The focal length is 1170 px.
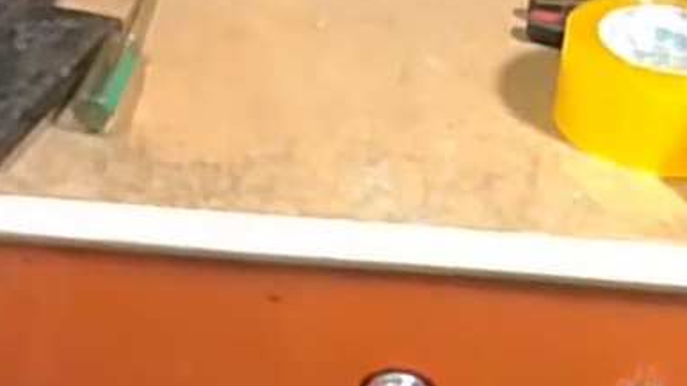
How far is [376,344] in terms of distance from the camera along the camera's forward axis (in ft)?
2.09

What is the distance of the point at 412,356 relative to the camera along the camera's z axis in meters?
0.64

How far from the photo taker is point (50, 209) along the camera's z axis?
606 mm

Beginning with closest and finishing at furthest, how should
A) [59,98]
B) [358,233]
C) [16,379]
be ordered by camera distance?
[358,233], [59,98], [16,379]

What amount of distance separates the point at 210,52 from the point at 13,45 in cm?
11.2

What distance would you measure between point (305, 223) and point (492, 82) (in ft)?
0.57

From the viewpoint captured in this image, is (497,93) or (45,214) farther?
(497,93)

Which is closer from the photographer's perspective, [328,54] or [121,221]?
[121,221]

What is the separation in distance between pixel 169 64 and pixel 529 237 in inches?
10.01

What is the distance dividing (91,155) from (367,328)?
0.17m

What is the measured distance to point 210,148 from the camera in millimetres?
644

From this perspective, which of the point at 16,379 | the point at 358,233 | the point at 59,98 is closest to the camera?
the point at 358,233

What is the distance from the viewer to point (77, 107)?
64.6 centimetres

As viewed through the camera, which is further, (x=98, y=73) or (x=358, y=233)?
(x=98, y=73)

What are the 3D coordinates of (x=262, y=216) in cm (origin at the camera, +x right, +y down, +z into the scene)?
(-4.1, 1.2, 60.5)

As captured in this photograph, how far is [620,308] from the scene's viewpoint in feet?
1.94

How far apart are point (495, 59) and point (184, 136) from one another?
203 mm

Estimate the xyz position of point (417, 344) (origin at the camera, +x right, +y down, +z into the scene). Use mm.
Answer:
(40, 82, 634)

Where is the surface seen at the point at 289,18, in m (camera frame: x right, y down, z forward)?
(-0.034, -0.112, 0.764)

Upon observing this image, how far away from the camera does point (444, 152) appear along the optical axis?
0.64 meters

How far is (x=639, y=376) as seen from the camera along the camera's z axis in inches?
23.98

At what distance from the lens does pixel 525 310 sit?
0.61m
